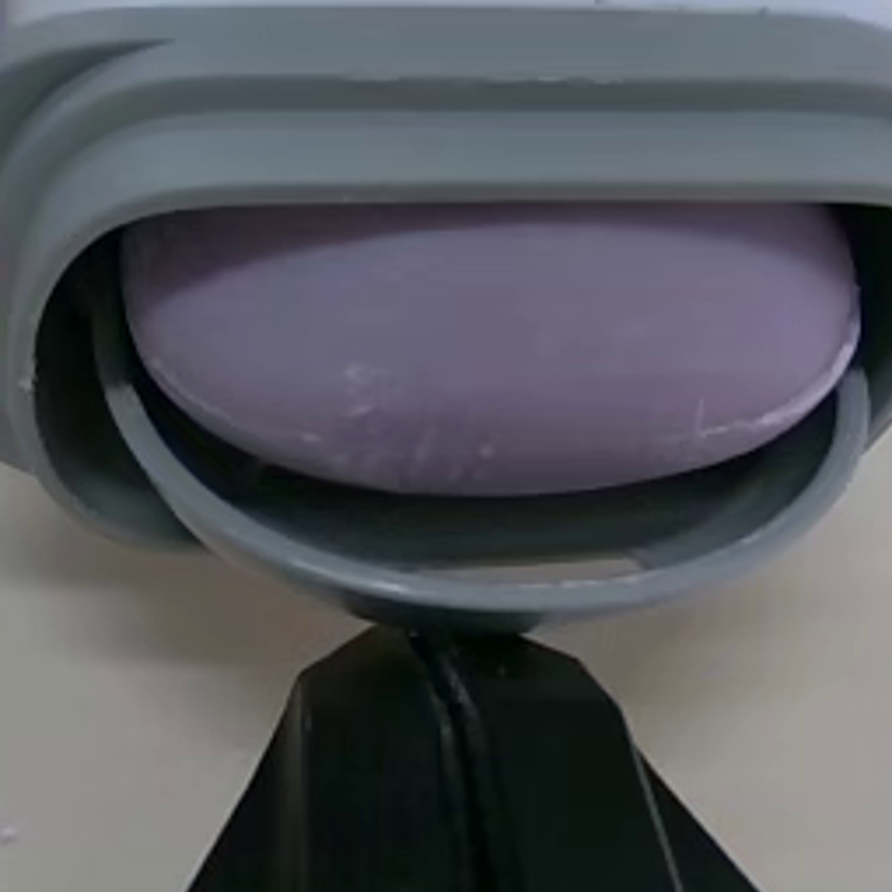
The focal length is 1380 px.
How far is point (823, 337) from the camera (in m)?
0.09
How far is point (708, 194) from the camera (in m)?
0.08
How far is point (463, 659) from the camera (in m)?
0.08
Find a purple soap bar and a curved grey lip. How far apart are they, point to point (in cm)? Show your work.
Purple soap bar: at (383, 348), depth ≈ 8.4 cm
Curved grey lip: at (383, 592), depth ≈ 8.3 cm
Difference across the image ≈ 1.5 cm
Depth difference = 8.4 − 8.3 = 0.1 cm
Straight-line distance = √(difference across the image² + depth difference²) = √(1.5² + 0.1²) = 1.5 cm
